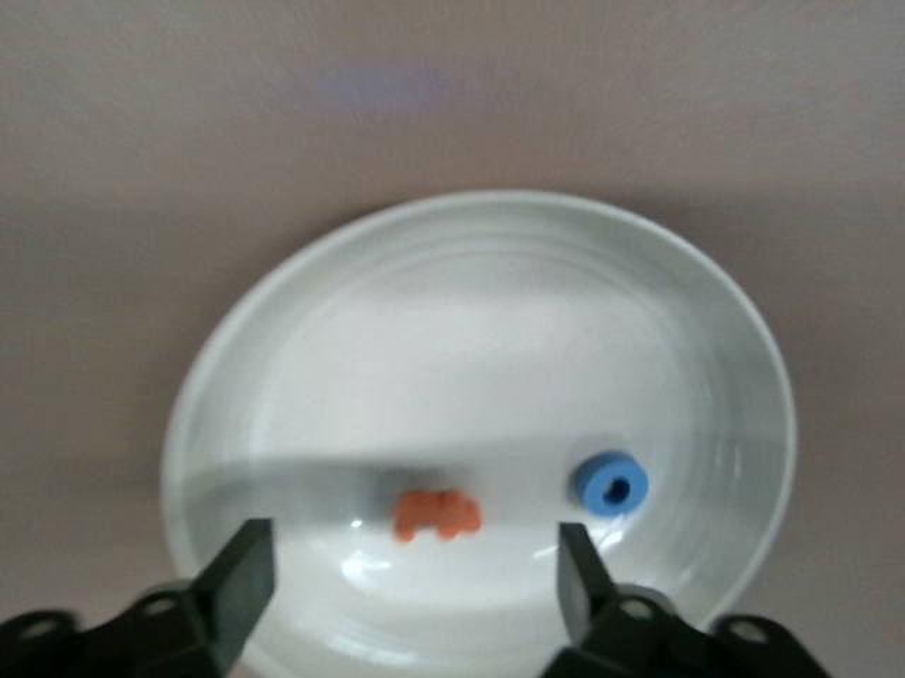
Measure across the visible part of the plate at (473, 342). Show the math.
Actual span ~ 19.4 cm
Opposite edges: (168, 434), (793, 434)
Span in pixels = 793 - 168 = 625 px
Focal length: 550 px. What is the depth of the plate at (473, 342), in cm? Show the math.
Distance = focal length * actual span / span in pixels = 550 * 19.4 / 625 = 17.1 cm
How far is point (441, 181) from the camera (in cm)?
16.5
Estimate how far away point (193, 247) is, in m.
0.165
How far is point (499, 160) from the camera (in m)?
0.164
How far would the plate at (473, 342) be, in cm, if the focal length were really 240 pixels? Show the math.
Distance = focal length * actual span / span in pixels = 240 * 19.4 / 625 = 7.4 cm
